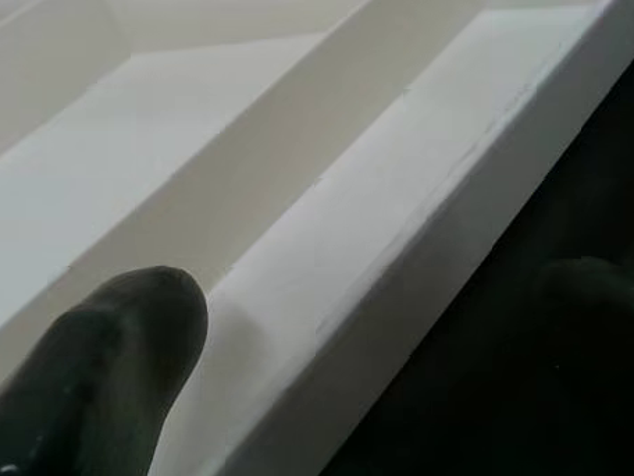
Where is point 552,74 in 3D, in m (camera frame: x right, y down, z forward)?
(0.048, -0.033, 0.114)

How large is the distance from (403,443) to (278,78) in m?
0.092

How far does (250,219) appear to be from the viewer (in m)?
0.141

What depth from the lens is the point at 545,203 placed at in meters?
0.128

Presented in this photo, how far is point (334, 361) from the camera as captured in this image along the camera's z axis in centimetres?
8.8

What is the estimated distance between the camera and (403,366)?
0.112 meters

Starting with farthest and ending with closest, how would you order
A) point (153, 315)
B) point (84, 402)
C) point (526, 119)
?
point (526, 119) → point (153, 315) → point (84, 402)

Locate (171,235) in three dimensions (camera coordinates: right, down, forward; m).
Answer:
(-0.032, 0.000, 0.125)

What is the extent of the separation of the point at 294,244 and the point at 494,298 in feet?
0.163

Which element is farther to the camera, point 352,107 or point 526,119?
point 352,107

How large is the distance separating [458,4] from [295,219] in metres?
0.090

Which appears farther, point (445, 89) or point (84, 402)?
point (445, 89)

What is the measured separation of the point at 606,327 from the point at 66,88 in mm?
215

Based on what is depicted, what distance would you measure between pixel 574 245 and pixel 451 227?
2.2cm

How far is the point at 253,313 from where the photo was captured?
129 mm

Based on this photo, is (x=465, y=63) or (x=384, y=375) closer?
(x=384, y=375)

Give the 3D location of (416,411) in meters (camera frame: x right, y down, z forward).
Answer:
(0.019, 0.032, 0.105)

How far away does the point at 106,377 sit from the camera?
0.212 ft

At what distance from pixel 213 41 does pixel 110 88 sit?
0.153 ft

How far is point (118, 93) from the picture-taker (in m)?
0.223

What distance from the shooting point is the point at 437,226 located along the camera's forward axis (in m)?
0.100

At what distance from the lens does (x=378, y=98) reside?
16.3 centimetres

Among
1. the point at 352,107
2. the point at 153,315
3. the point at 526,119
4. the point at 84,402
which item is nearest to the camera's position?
the point at 84,402
